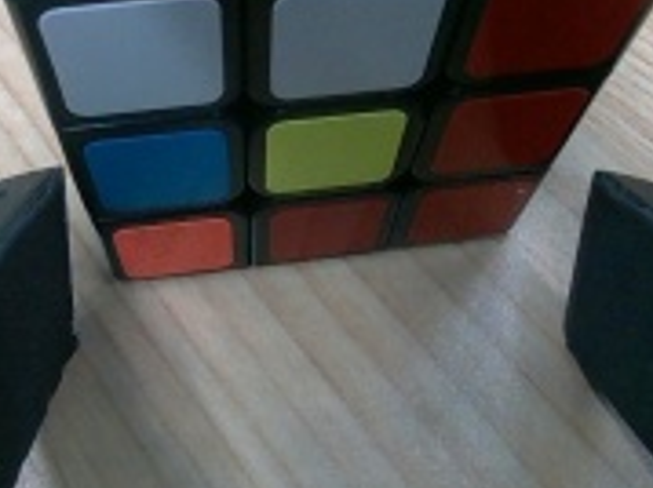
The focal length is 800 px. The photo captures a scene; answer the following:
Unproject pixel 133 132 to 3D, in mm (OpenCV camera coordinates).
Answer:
(-17, -10, 67)

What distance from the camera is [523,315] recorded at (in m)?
0.109

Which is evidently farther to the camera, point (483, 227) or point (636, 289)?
point (483, 227)

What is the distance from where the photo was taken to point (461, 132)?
3.02 inches

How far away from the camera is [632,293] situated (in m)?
0.084

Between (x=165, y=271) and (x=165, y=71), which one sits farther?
(x=165, y=271)

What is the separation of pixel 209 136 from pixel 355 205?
22 millimetres

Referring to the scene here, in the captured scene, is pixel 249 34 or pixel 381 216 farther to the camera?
pixel 381 216

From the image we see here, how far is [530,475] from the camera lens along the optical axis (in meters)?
0.100

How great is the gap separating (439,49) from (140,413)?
60 mm

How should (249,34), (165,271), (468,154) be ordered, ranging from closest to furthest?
(249,34)
(468,154)
(165,271)

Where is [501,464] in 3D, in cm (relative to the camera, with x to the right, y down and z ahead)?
(2.1, 2.7, 10.0)

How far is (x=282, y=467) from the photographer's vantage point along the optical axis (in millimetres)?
98

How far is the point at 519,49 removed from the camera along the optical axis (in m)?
0.066

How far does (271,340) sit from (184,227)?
2.6 centimetres

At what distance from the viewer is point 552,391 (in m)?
0.105

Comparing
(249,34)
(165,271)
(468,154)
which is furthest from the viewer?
(165,271)

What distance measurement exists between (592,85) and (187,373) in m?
0.059

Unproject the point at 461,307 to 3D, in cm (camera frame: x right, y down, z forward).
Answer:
(1.8, 0.8, 10.9)

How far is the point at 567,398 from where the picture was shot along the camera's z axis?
10.5cm

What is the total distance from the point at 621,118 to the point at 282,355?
0.210ft

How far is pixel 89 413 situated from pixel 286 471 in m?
0.025

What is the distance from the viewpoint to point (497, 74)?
6.9cm
